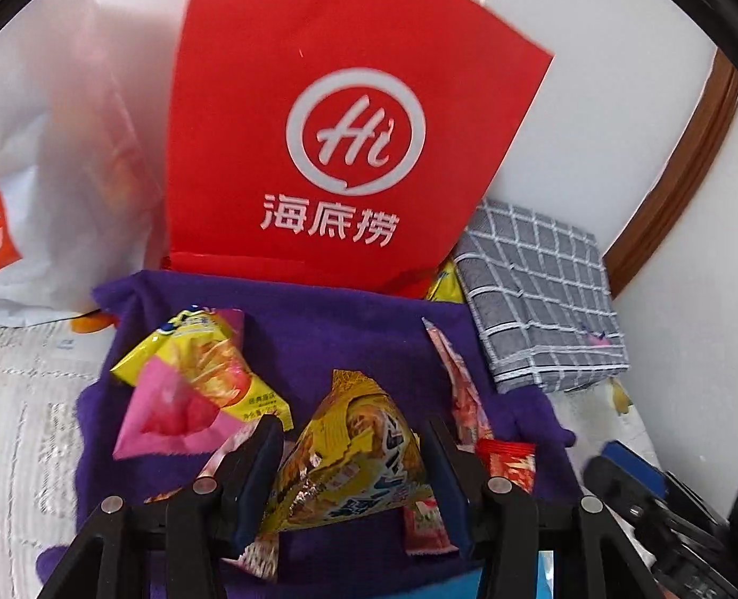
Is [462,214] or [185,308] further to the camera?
[462,214]

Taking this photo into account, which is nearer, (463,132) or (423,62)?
(423,62)

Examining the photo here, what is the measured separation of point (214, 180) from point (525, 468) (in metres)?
0.29

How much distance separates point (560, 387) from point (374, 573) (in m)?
0.28

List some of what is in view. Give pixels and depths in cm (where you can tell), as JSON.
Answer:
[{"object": "crinkled yellow snack packet", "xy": [357, 475], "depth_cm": 7.9}, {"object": "red paper bag", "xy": [345, 130], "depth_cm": 17.4}, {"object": "purple cloth", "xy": [345, 332], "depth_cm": 25.8}, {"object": "white plastic bag", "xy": [10, 183]}]

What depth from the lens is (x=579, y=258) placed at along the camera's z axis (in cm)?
41.8

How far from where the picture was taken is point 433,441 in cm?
9.0

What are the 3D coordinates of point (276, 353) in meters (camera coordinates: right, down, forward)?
(-0.066, 0.038, 0.226)

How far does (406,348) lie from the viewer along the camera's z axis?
0.27 meters

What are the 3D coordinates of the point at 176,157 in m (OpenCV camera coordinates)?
(-0.112, -0.088, 0.158)

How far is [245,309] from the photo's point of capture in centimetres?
22.8

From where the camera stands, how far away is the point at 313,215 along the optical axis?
0.21 metres

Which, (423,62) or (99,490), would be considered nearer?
(99,490)

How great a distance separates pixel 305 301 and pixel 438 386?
4.90 inches

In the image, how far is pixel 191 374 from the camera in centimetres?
14.7

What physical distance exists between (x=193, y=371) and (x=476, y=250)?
0.27 meters

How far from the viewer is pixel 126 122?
0.532 ft

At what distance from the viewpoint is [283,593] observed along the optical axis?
0.10 metres
